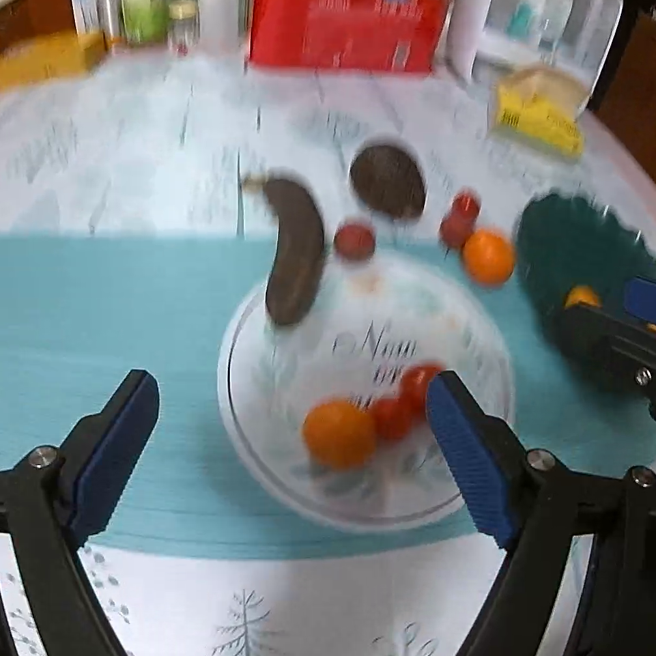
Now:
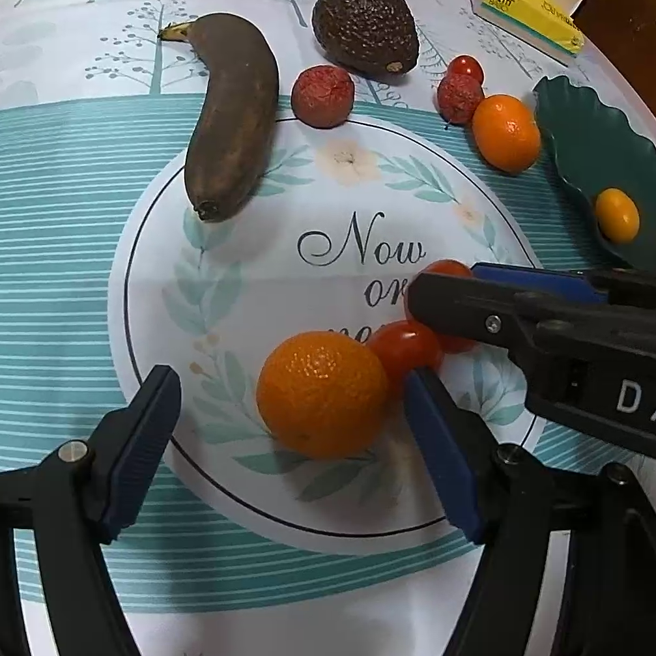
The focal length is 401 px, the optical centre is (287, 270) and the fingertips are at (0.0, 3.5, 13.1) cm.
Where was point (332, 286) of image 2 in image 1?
[352, 370]
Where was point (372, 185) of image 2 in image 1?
[385, 303]
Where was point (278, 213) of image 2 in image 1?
[322, 323]
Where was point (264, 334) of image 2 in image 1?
[309, 398]
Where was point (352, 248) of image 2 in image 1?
[368, 346]
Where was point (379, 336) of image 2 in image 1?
[377, 403]
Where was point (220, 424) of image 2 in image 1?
[281, 447]
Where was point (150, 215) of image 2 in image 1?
[242, 323]
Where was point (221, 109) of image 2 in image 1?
[287, 262]
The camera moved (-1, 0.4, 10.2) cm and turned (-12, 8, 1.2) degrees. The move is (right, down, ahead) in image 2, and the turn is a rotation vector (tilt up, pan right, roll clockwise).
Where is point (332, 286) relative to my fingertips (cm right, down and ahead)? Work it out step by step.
Same point in image 1: (352, 370)
Lens distortion: too large to triangulate
Depth ~ 15.5 cm
Right of the camera = (x - centre x) * depth / focal length = (332 - 287) * 15.5 / 401 = 1.7 cm
Down from the camera = (y - centre y) * depth / focal length = (286 - 270) * 15.5 / 401 = 0.6 cm
From the fingertips = (right, down, depth) - fingertips = (1.7, 0.6, 15.5) - (0.0, 3.5, 13.1) = (1.7, -2.9, 2.4) cm
Between the fingers? no
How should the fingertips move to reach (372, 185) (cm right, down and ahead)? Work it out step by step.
Same point in image 1: (385, 303)
Lens distortion: small
Without the rotation = (385, 303) rotated by (12, -8, -1.2) degrees = (327, 217)
Shift in x = 327 - 372 = -45 px
Pixels from centre = 327 - 287 = 40 px
Depth = (focal length * move right - pixels from centre * move ahead) / shift = (401 * (-1) - 40 * 10.2) / (-45) = (-401 - 408) / (-45) = -809 / (-45) = 18.0 cm
Right of the camera = (x - centre x) * depth / focal length = (372 - 287) * 18.0 / 401 = 3.8 cm
Down from the camera = (y - centre y) * depth / focal length = (185 - 270) * 18.0 / 401 = -3.8 cm
From the fingertips = (right, down, depth) - fingertips = (3.8, -3.8, 18.0) - (0.0, 3.5, 13.1) = (3.8, -7.3, 4.9) cm
Between the fingers? no
